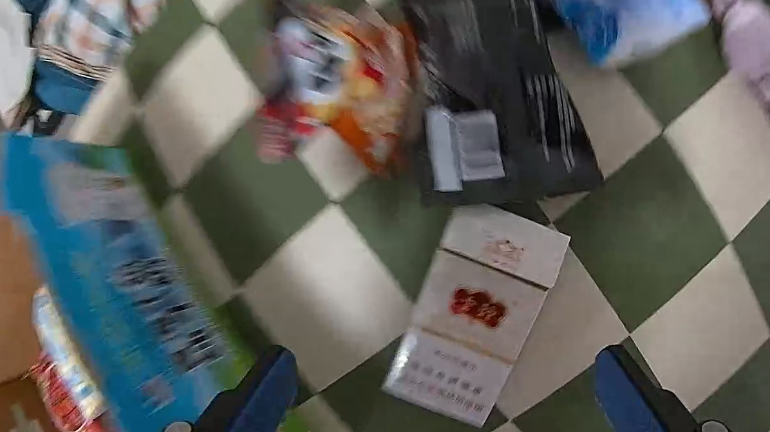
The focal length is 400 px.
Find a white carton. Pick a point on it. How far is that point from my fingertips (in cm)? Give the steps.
Where the fingertips would meet: at (443, 339), depth ≈ 13.1 cm
White carton: at (479, 314), depth ≈ 18.7 cm
Ahead = object depth - fingertip depth = 18.7 - 13.1 = 5.6 cm
Right of the fingertips ≈ 1.8 cm
Down from the fingertips ≈ 0.3 cm
Straight-line distance = √(ahead² + right² + down²) = √(5.6² + 1.8² + 0.3²) = 5.9 cm
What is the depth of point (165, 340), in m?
0.164
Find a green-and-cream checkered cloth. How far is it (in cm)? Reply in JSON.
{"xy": [653, 250], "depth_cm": 17.9}
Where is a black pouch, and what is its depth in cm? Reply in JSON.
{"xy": [499, 89], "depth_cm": 17.3}
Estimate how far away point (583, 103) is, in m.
0.177
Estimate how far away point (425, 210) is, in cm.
18.7
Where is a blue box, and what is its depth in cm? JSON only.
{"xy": [112, 276], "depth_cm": 15.3}
